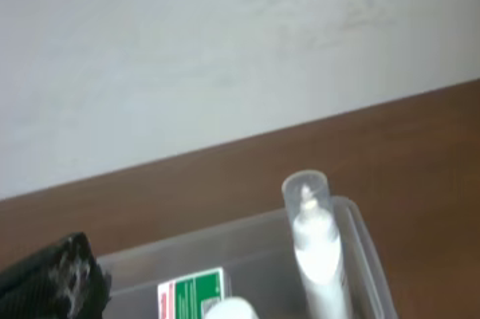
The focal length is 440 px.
What forward distance along the gripper's axis separates the fingertips from the white bottle at pixel (303, 186)? Round it. Tell me briefly.
Still 16 cm.
